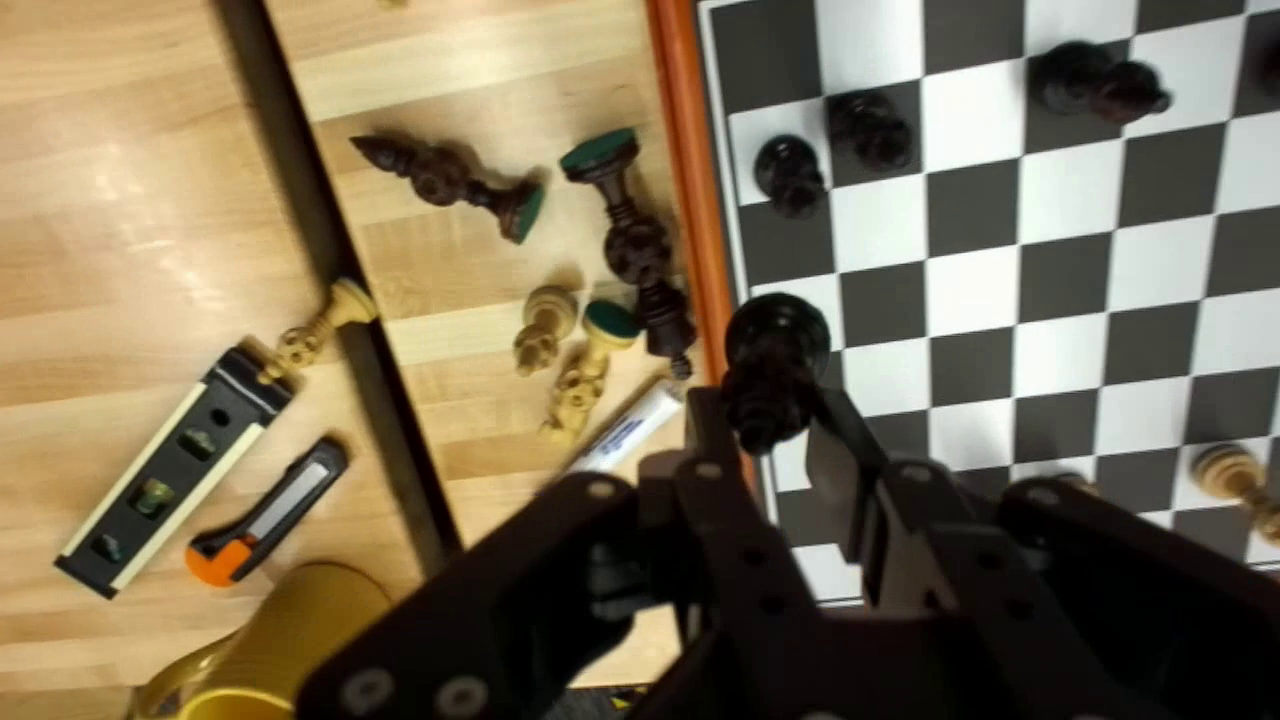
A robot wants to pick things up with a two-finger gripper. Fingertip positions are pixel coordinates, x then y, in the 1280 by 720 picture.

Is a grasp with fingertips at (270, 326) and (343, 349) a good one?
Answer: Yes

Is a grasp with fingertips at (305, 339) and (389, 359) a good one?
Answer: No

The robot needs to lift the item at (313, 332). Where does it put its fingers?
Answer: [[270, 326], [343, 356]]

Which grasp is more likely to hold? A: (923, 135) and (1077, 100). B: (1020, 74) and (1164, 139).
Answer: B

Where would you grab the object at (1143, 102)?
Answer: [[1098, 167], [1114, 7]]

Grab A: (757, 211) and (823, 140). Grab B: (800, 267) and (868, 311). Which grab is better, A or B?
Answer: A

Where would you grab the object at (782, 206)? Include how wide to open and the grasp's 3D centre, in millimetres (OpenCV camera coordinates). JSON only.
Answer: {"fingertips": [[755, 151], [822, 209]], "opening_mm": 37, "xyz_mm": [60, -73, 298]}

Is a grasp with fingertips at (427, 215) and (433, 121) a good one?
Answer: Yes

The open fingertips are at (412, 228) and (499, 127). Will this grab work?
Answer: Yes

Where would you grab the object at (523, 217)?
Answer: [[442, 221], [460, 125]]

